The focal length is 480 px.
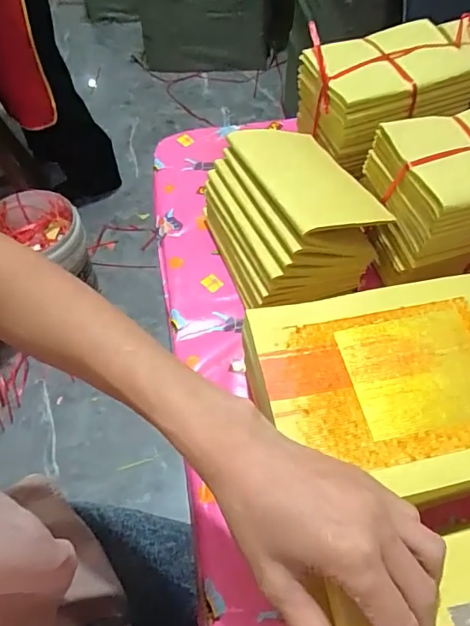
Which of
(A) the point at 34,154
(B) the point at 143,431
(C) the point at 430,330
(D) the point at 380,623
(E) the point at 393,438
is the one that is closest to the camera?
(D) the point at 380,623

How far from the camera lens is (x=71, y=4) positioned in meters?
2.199

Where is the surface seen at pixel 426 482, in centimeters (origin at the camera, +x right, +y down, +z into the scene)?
(12.7, 11.2, 31.8)

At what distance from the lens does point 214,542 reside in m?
0.386

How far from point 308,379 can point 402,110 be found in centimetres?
32.9

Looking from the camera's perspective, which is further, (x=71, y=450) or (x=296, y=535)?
(x=71, y=450)

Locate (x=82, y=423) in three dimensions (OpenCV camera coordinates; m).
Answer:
(-0.379, 0.274, 1.233)

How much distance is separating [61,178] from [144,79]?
0.620m

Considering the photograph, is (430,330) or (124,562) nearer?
(430,330)

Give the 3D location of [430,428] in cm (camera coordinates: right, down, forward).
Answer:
(13.7, 8.1, 33.8)

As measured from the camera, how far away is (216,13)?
72.02 inches

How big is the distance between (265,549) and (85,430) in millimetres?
1068

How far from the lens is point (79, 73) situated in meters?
2.300

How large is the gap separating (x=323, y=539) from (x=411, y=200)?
31.7 centimetres

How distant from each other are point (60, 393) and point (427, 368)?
3.587ft

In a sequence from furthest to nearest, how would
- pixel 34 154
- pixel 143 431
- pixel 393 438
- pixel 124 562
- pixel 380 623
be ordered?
1. pixel 34 154
2. pixel 143 431
3. pixel 124 562
4. pixel 393 438
5. pixel 380 623

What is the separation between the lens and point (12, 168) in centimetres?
166.8

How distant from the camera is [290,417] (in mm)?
343

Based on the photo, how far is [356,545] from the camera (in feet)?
0.736

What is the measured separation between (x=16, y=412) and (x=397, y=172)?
1.144 meters

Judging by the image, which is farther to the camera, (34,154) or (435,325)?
(34,154)

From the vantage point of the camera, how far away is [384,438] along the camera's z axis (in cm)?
33.5

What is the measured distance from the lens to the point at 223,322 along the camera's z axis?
49.6 centimetres
